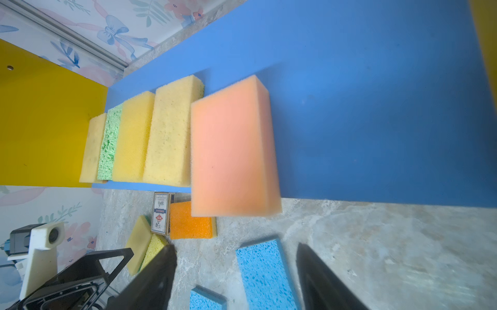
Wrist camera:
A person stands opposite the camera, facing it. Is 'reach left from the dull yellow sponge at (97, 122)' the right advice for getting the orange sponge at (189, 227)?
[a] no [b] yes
b
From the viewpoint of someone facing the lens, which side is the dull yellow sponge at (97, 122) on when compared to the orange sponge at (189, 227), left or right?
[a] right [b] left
a
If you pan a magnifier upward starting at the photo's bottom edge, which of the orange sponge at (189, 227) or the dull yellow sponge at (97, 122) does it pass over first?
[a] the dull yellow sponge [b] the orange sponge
b
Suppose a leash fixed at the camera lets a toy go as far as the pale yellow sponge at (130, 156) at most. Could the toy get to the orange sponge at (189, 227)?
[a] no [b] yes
a
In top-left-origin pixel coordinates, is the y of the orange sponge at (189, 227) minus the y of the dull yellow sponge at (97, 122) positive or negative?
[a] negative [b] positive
b
